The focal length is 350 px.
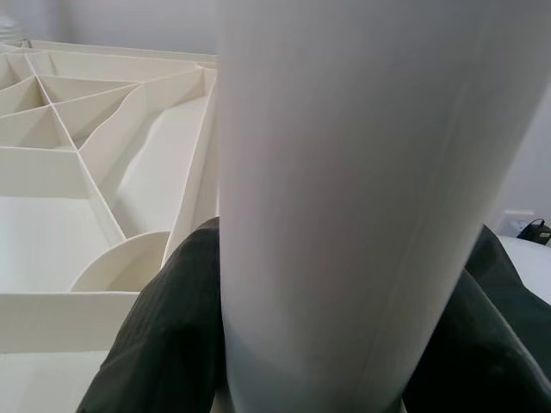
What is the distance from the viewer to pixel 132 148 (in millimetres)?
292

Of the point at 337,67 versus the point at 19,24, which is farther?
the point at 19,24

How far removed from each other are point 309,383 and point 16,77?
0.435 metres

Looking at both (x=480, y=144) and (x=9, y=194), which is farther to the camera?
(x=9, y=194)

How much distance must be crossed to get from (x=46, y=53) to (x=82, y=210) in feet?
0.875

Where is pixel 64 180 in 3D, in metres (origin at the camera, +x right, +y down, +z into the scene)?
(-0.128, -0.014, 0.210)

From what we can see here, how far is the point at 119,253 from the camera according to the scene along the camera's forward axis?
137mm

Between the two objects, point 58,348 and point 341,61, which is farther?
point 58,348

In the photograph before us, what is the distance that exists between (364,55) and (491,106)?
0.062ft

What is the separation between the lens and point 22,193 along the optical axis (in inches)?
8.31

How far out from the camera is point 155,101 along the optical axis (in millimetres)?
347

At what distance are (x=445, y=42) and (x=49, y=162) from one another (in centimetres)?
22.2

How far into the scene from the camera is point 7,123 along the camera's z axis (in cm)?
23.2

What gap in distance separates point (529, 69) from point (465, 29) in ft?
0.037

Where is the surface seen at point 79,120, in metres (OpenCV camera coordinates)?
(-0.157, -0.066, 0.276)

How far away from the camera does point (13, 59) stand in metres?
0.351

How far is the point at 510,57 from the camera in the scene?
4.5cm

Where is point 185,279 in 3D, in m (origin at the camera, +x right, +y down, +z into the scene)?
(-0.016, 0.013, 0.061)

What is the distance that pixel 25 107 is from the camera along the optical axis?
0.291 m

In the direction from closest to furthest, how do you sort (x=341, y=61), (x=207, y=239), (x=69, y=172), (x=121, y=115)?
(x=341, y=61) → (x=207, y=239) → (x=69, y=172) → (x=121, y=115)

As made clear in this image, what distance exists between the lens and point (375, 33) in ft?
0.146

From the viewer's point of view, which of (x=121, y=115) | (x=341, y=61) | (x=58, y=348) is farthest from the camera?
(x=121, y=115)
